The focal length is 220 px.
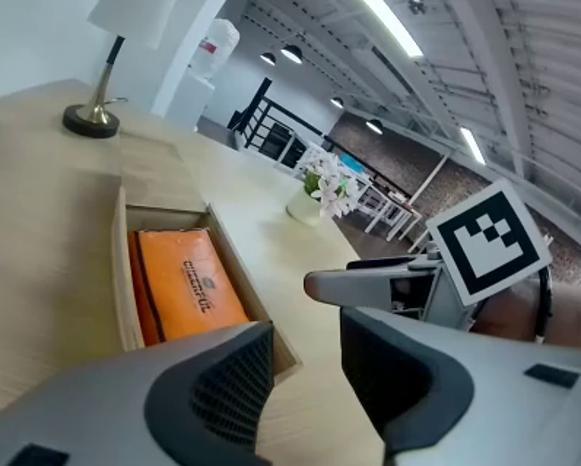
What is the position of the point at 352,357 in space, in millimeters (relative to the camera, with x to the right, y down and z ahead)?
(28, 58, 94)

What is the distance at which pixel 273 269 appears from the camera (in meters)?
0.390

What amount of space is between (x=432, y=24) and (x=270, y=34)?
4052 mm

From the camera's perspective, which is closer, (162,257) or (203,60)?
(162,257)

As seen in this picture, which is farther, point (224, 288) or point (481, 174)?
point (481, 174)

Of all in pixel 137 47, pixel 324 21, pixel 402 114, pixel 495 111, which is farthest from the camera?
pixel 402 114

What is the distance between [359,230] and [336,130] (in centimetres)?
303.1

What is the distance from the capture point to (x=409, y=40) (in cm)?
149.1

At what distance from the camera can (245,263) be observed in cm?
36.0

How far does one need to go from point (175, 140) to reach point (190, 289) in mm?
532

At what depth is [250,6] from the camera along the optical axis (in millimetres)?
3592

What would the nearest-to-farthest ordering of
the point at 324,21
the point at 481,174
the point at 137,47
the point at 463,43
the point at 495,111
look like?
1. the point at 137,47
2. the point at 463,43
3. the point at 495,111
4. the point at 324,21
5. the point at 481,174

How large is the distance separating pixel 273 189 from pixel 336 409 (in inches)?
23.14

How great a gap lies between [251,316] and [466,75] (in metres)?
3.843

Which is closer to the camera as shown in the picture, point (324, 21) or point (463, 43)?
point (463, 43)

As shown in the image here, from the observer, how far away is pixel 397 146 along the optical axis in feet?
14.978

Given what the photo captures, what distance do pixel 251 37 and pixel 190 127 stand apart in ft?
15.311

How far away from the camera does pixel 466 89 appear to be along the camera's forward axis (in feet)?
7.714

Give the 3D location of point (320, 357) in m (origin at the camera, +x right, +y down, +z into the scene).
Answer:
(0.040, 0.176, 0.293)

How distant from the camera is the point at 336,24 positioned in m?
2.846

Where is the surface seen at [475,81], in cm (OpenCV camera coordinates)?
(258.5, -207.0, 203.4)

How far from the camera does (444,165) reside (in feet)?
13.142

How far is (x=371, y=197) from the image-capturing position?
403.1 centimetres
